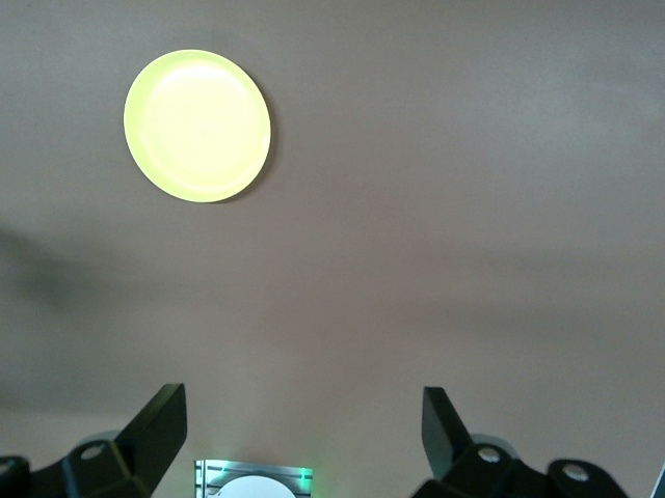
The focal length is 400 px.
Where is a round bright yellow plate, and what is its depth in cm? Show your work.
Position in the image: (197, 119)
Opposite edges: (196, 50), (196, 201)
Size in pixels = 201 - 50 = 151 px
True size ≈ 18.5 cm
Distance from the camera = focal length * true size / size in pixels = 400 * 18.5 / 151 = 49.0 cm
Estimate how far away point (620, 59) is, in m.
0.488
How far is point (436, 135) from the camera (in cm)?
51.5
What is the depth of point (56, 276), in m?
0.574
